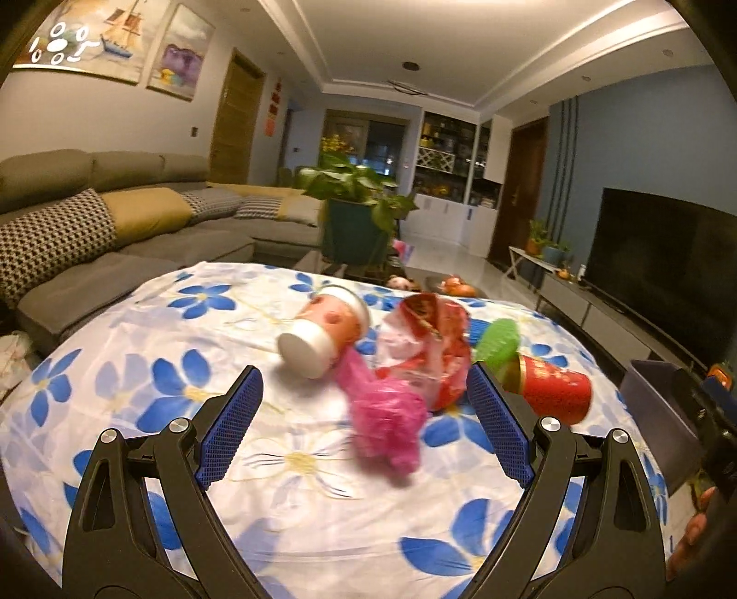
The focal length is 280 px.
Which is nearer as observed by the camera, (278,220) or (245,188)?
(278,220)

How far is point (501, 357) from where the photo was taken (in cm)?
23.7

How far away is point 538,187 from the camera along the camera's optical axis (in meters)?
2.97

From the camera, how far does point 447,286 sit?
94.2cm

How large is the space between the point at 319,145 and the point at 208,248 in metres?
4.16

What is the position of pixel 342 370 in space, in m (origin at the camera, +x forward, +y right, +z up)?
(0.253, -0.022, -0.071)

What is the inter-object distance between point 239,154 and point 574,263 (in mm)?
3861

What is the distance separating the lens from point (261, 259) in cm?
158.6

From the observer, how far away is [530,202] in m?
3.15

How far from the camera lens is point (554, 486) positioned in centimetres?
4.4

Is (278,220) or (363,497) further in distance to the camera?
(278,220)

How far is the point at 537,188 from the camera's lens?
2.98 metres

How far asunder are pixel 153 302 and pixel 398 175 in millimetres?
5006

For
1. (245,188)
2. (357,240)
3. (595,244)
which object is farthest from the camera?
(245,188)

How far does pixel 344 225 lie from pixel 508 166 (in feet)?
14.39

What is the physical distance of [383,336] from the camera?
0.32 m

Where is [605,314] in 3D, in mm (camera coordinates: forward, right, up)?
(1318, 1544, -136)

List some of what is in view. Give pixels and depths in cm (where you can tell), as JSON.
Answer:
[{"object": "red-and-clear wrapper", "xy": [426, 350]}, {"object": "crumpled pink bag", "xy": [389, 424], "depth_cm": 17.1}, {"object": "red paper cup", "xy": [553, 392], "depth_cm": 19.2}, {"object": "tabletop", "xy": [138, 350], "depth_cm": 20.3}, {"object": "orange paper cup", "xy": [325, 337], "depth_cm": 24.4}]
